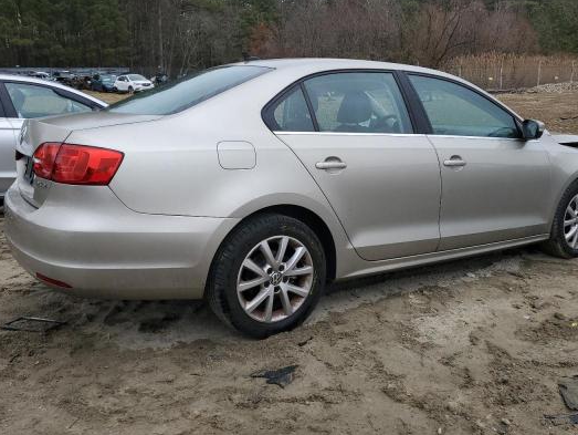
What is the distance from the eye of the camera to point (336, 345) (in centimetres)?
343

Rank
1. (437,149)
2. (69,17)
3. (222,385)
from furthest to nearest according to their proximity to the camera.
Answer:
1. (69,17)
2. (437,149)
3. (222,385)

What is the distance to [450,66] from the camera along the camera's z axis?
41.5 metres

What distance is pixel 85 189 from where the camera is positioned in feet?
9.92

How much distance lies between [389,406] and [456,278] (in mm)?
1856

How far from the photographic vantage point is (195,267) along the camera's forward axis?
124 inches

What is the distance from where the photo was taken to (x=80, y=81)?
50192mm

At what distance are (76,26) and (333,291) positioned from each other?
6820cm

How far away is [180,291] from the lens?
318 centimetres

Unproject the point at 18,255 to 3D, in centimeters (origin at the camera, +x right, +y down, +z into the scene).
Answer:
(-142, 20, 340)

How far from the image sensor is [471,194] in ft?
13.6

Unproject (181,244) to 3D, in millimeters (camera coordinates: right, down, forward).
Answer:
(-513, 127, 3086)

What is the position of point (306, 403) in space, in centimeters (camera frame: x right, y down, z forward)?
(8, 83, 287)

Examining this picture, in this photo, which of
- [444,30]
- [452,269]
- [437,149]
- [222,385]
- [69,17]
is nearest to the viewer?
[222,385]

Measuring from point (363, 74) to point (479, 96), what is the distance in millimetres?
1015

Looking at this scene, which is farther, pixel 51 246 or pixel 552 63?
pixel 552 63

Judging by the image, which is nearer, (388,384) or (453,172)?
(388,384)

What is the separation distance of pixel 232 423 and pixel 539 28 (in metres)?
74.4

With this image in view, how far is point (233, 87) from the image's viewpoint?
3.47 m

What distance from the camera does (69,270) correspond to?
10.0 feet

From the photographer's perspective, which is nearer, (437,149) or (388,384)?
(388,384)

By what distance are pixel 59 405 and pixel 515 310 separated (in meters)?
2.66

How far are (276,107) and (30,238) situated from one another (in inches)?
56.1
